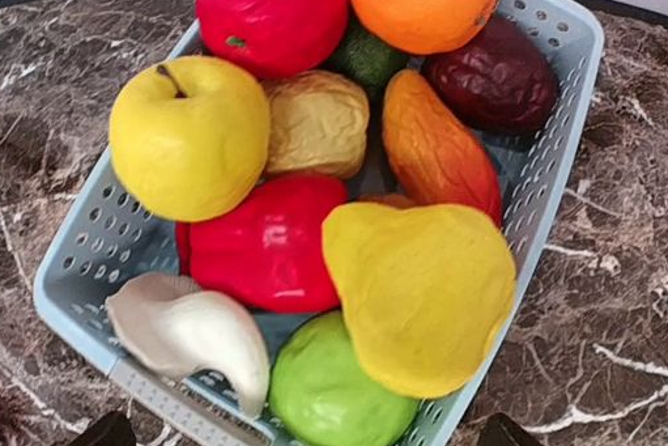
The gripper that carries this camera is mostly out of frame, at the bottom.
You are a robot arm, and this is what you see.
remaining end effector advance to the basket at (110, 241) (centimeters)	14.6
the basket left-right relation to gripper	left
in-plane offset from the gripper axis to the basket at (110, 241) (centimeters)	11.2 to the left; 2.9 down
